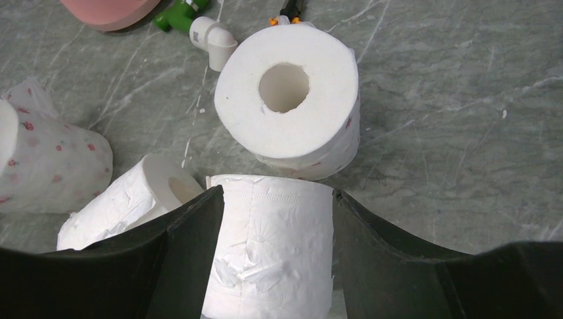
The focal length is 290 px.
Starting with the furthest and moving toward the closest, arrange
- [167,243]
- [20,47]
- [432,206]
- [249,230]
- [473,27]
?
[20,47] > [473,27] > [432,206] > [249,230] > [167,243]

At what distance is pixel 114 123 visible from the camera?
1.286ft

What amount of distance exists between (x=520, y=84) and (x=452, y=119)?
0.072 metres

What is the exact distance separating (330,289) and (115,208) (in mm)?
191

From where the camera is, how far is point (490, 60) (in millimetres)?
293

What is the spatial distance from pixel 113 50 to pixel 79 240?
30.0 cm

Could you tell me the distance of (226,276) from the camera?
0.198 m

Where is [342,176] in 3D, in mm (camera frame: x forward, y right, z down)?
(304, 59, 19)

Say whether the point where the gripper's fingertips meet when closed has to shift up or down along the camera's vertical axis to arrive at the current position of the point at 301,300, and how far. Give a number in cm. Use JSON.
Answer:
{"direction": "down", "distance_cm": 8.0}

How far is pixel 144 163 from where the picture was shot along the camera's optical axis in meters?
0.259

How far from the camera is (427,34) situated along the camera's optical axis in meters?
0.315

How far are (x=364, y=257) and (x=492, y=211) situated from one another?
246 mm

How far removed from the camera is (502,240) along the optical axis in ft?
0.843

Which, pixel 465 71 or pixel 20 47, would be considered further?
pixel 20 47

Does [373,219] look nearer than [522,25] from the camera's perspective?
Yes

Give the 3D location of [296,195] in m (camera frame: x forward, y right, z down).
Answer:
(0.208, 0.007, 0.027)

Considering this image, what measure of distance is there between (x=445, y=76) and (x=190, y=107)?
0.978 feet

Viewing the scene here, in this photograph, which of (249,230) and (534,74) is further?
(534,74)

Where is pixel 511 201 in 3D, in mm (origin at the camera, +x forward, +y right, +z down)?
(262, 207, 39)

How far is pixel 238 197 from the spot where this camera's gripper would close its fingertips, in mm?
68

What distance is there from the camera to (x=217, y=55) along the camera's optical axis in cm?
33.3

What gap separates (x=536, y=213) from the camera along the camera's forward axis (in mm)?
255

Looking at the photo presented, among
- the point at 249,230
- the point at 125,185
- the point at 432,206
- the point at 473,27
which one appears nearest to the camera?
the point at 249,230

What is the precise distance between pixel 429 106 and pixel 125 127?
378mm

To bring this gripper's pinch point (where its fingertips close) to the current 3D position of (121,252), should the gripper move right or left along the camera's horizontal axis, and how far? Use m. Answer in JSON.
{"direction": "left", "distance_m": 0.032}

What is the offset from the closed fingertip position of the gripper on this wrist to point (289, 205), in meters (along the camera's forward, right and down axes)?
(0.057, 0.008, 0.015)

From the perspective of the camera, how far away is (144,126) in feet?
1.243
